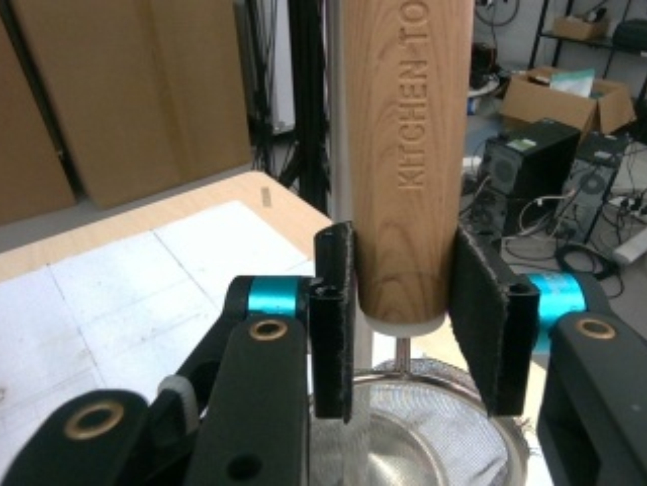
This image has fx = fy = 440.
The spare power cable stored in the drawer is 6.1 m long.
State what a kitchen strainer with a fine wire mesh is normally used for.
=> It is used to separate solids from liquids or to sift dry ingredients.
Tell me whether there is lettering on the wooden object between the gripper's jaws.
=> Yes, there is.
Which lies at the greater depth: the spot at [164, 373] or the spot at [433, 43]? Answer in JSON.
=> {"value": "spot at [164, 373]"}
How far back from the lens is the handle near [405, 152]? Measure in cm. Answer in JSON.
=> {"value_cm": 8.8}
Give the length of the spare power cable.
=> 6.1 m
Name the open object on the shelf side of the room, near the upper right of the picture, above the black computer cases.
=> A cardboard box
How far apart are the spot at [91, 69] and the handle near [405, 152] in real space, point to point? Measure in cm. Answer in JSON.
=> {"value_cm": 190.9}
In terms of distance to the camera, which is greater: the spot at [573, 197] or the spot at [455, 53]? Answer in JSON.
=> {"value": "spot at [573, 197]"}
